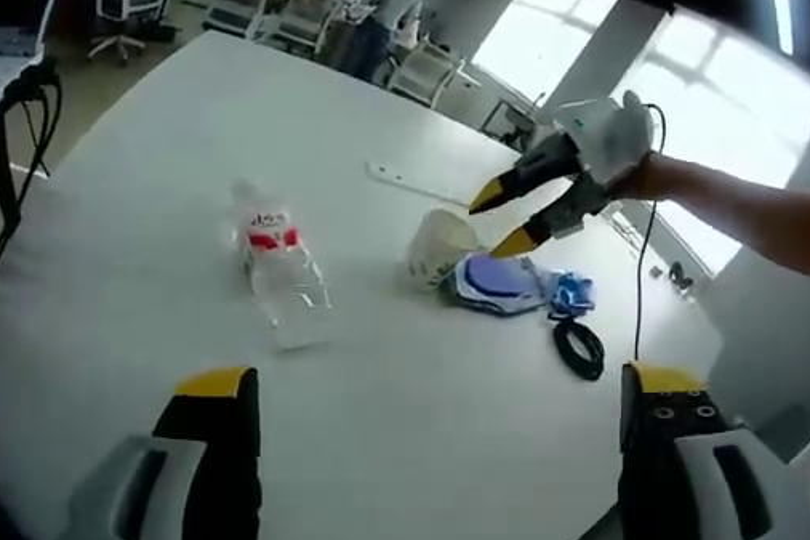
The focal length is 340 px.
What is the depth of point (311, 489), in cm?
15.9
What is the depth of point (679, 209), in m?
2.074
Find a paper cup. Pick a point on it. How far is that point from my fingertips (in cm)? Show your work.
Where the fingertips would meet: pixel (433, 352), depth ≈ 12.4 cm
Paper cup: pixel (442, 241), depth ≈ 35.2 cm
Forward = object depth − fingertip depth = 35.2 − 12.4 = 22.8 cm
Right of the fingertips ≈ 0.5 cm
Down from the fingertips ≈ -3.1 cm
Total distance = √(forward² + right² + down²) = √(22.8² + 0.5² + (-3.1)²) = 23.0 cm
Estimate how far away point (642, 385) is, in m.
0.083
